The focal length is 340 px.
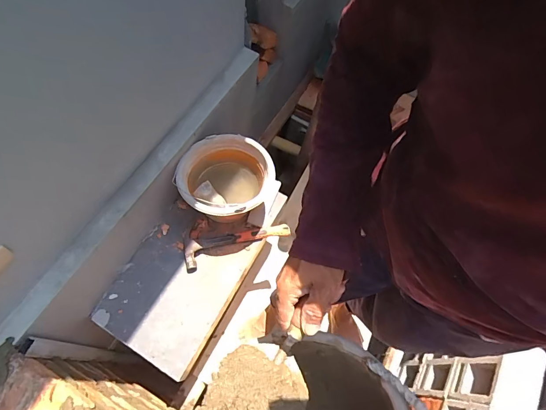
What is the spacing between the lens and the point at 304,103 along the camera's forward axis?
1.74 meters

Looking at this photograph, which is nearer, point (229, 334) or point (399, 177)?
point (399, 177)

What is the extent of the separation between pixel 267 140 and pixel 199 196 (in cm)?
81.8

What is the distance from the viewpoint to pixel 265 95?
1429mm

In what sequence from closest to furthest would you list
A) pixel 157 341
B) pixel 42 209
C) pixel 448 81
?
pixel 448 81
pixel 42 209
pixel 157 341

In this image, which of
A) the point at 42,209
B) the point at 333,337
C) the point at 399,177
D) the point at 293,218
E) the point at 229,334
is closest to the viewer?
the point at 399,177

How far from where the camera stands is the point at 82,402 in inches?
23.77

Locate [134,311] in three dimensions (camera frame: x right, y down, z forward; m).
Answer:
(-0.364, 0.278, 0.867)

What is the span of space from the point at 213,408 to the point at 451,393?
979mm

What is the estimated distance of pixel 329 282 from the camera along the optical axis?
38.4 cm

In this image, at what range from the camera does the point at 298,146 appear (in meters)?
1.63

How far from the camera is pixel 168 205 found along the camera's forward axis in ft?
3.24

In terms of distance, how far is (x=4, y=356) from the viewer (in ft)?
2.00

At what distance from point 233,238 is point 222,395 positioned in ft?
2.01

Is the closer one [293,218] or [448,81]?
[448,81]

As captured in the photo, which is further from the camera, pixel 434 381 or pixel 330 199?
pixel 434 381

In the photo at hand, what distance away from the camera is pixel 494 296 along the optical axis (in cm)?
31.9

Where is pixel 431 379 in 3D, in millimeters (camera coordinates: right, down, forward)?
(516, 575, 1184)

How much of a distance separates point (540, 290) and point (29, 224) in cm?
79.6

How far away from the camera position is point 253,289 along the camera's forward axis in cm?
120.3

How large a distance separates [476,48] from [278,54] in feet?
3.85

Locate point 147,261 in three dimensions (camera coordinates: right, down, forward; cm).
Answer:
(-34.8, 15.4, 91.4)

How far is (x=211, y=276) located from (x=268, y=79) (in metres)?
0.82
